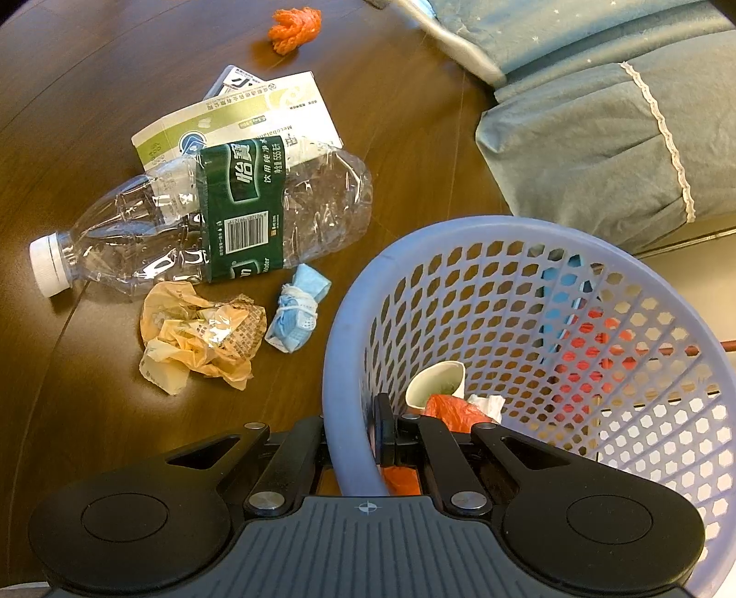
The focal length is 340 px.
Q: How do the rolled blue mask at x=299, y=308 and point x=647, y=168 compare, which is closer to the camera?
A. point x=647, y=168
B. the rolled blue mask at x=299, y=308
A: B
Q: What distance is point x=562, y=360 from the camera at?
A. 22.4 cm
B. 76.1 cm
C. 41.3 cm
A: A
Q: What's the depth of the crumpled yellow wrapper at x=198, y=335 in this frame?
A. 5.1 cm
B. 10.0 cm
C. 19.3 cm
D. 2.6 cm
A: C
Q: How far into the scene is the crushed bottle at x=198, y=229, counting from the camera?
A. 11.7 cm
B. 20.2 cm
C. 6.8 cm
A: B
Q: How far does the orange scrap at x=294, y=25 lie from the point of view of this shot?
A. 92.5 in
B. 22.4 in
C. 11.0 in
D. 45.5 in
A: C
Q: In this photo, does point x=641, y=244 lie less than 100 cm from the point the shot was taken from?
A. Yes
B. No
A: A
